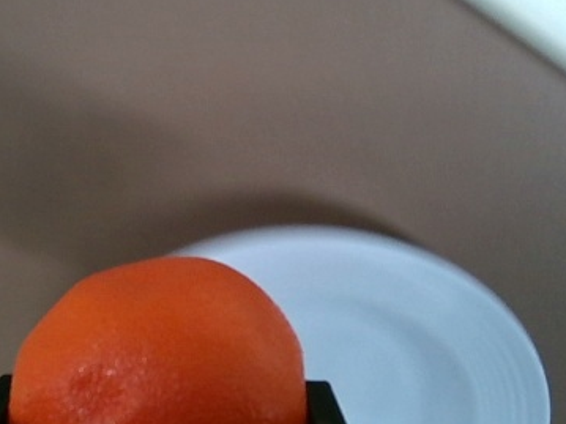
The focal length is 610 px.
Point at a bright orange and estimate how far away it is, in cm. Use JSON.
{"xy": [160, 405], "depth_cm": 12.0}
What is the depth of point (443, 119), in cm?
23.9
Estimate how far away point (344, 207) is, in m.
0.257
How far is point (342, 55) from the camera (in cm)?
23.2
